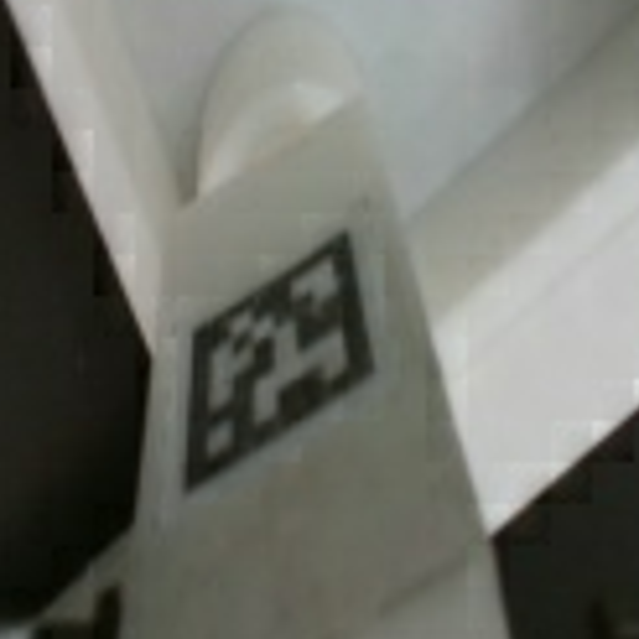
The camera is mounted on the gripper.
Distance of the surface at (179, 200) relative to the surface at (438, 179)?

0.051 metres

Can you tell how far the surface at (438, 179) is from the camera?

0.162 metres

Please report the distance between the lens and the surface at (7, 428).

0.167 metres

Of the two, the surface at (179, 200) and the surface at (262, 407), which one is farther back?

the surface at (179, 200)

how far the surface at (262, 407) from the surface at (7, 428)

0.100 metres

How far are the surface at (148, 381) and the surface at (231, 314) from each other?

0.074 metres

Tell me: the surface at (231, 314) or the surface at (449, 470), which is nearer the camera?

the surface at (449, 470)

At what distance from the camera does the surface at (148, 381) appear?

0.168 metres

